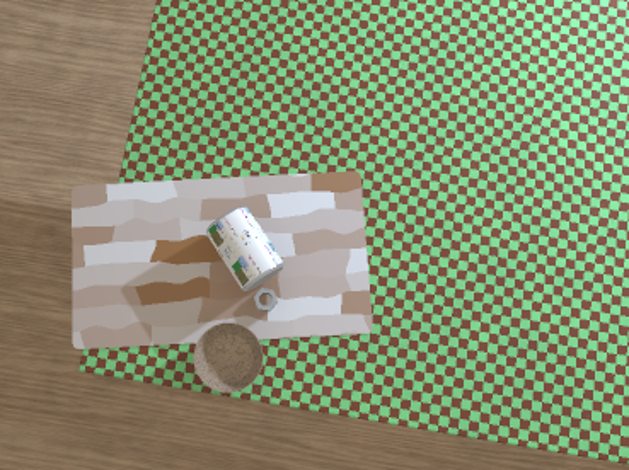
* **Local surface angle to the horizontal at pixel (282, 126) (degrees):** 0
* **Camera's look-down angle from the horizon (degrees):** 78
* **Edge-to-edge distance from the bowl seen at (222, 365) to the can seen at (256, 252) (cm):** 5
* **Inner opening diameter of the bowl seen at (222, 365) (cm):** 10
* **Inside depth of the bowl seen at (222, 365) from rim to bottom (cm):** 3
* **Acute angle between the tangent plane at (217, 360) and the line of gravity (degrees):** 90
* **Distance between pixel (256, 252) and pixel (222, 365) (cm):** 18
